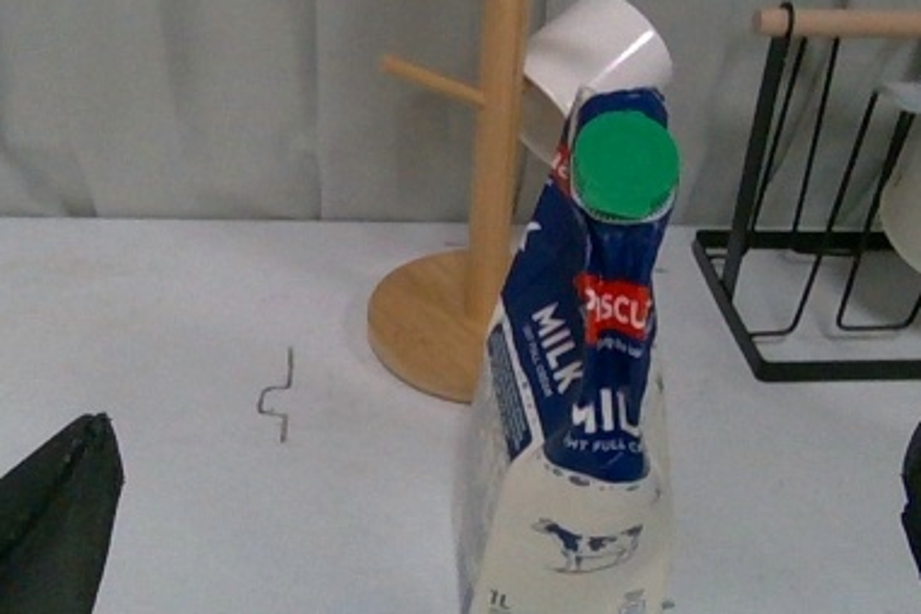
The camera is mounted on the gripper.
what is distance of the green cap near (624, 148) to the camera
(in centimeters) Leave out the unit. 25.6
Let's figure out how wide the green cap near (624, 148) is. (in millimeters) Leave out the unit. 28
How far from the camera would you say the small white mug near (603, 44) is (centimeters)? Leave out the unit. 46.1
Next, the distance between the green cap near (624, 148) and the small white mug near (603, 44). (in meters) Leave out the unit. 0.218
